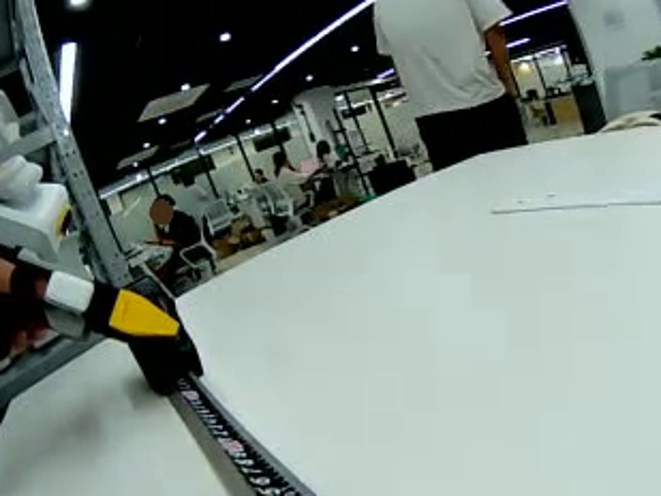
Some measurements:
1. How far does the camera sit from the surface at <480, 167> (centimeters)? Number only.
90.4
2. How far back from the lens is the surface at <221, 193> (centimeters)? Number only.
550.8
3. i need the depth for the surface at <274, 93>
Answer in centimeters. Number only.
581.2
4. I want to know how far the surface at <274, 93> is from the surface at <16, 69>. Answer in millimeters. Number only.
4669
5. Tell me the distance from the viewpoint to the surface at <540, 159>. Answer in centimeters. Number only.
75.5
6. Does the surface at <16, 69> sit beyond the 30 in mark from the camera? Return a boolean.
true
